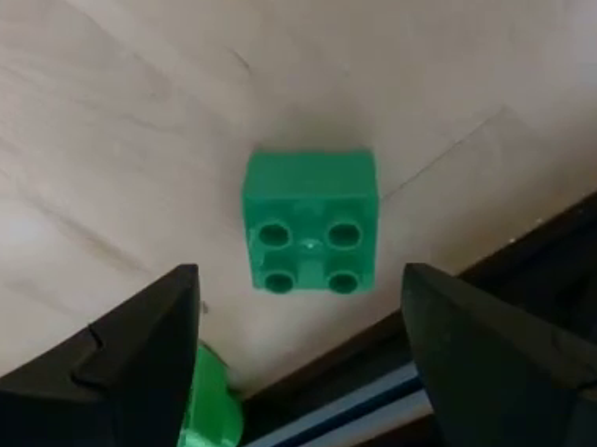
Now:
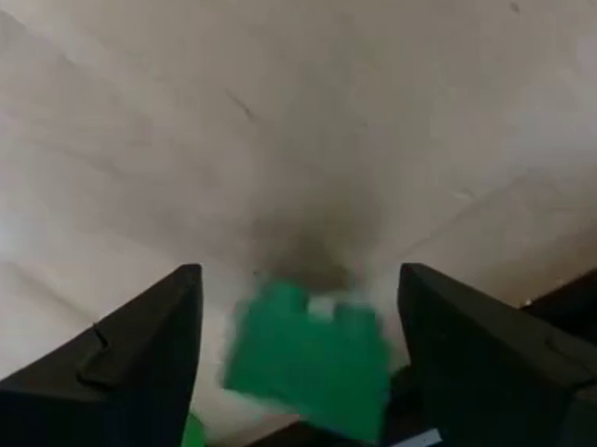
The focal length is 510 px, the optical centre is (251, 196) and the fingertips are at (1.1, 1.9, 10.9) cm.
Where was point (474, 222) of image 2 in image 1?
[455, 163]
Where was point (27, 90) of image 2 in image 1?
[71, 58]
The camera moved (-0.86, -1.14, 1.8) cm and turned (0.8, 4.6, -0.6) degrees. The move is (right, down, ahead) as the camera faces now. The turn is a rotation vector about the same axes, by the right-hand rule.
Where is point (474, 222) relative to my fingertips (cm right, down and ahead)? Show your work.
In image 1: (455, 163)
Lens distortion: small
Corrected for the turn = (455, 163) rotated by (-0.8, -4.6, 0.6) degrees = (409, 173)
Disparity in x = 409 − 474 = -65 px
Pixels from centre = 409 − 251 = 158 px
Depth = (focal length × move right − pixels from centre × move ahead) / disparity = (510 × (-0.86) − 158 × 1.8) / (-65) = (-438.6 − 284.4) / (-65) = -723 / (-65) = 11.1 cm
Right of the camera = (x − centre x) × depth / focal length = (474 − 251) × 11.1 / 510 = 4.9 cm
Down from the camera = (y − centre y) × depth / focal length = (222 − 196) × 11.1 / 510 = 0.6 cm
From the fingertips = (right, down, depth) − fingertips = (4.9, 0.6, 11.1) − (1.1, 1.9, 10.9) = (3.8, -1.3, 0.2) cm
Between the fingers? maybe
